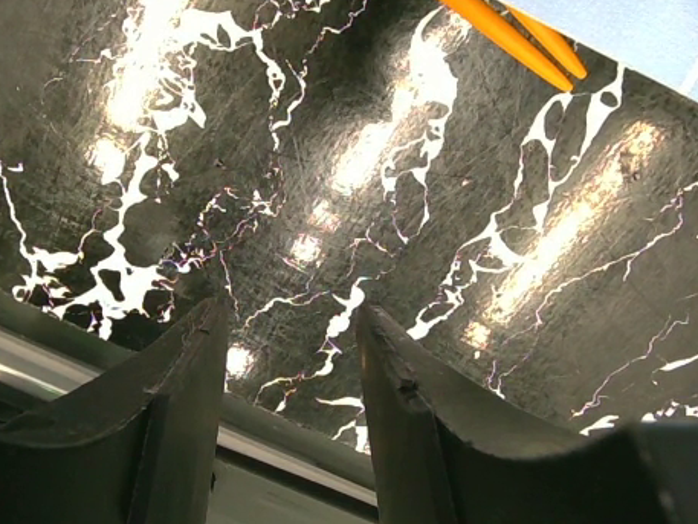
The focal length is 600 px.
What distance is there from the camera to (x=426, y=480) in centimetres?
8.2

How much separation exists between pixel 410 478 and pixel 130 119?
178mm

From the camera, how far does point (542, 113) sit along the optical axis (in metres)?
0.22

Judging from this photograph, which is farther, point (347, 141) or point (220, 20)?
point (347, 141)

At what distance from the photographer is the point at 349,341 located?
27.3 centimetres

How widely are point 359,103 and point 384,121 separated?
11mm

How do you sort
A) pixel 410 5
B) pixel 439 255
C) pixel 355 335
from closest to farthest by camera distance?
1. pixel 410 5
2. pixel 439 255
3. pixel 355 335

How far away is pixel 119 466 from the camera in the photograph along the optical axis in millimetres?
64

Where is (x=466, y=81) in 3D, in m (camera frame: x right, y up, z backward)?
(0.042, 0.064, -0.214)

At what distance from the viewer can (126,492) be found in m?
0.07

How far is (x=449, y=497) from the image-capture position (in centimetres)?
7.1

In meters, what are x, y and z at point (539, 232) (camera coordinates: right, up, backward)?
(0.076, 0.012, -0.246)

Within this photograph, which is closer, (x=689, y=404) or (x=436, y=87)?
(x=436, y=87)

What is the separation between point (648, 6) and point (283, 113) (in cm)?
12.2

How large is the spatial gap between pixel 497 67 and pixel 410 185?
0.174 feet

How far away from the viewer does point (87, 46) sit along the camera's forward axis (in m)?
0.20

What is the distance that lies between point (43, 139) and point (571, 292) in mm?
225

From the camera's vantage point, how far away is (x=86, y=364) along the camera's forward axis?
0.29 m

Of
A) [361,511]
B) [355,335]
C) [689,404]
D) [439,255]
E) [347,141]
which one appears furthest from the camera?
[361,511]

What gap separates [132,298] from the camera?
26.0cm

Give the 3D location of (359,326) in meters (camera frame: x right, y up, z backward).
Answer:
(0.004, -0.028, -0.267)

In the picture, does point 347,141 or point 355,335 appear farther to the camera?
point 355,335

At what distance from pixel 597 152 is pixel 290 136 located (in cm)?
11.5
